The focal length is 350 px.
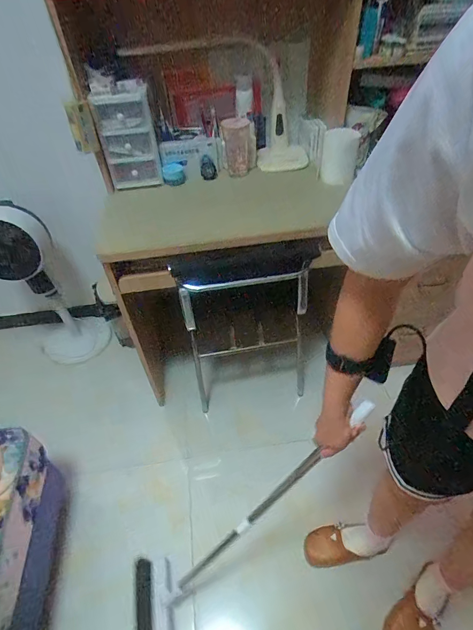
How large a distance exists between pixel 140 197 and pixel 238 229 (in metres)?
0.331

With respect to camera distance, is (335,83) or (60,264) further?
(60,264)

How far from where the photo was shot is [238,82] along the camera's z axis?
1028 mm

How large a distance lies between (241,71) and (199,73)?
0.171 meters

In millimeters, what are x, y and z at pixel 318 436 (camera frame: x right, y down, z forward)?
(137, 202, 581)

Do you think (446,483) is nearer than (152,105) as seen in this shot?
Yes

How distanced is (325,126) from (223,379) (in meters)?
1.012

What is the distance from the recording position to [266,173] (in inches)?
43.19

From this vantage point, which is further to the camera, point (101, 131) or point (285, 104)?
point (285, 104)

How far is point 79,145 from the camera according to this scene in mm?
901

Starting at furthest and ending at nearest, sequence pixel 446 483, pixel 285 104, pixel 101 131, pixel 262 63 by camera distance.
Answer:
1. pixel 285 104
2. pixel 262 63
3. pixel 101 131
4. pixel 446 483

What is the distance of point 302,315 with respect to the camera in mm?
1142

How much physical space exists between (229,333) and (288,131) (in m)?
0.725

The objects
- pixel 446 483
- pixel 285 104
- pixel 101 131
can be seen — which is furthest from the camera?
pixel 285 104

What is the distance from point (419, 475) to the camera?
63.2 cm

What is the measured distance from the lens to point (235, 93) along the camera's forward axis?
1.061 metres

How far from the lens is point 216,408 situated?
1446 millimetres

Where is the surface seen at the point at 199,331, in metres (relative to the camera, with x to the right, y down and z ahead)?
(-0.115, 0.053, 1.093)

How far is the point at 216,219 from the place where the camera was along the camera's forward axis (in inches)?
45.13

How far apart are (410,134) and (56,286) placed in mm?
1423

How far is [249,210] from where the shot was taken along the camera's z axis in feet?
3.834

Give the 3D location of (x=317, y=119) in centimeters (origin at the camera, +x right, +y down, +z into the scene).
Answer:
(25.0, -60.2, 107.3)

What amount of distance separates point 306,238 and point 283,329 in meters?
0.386
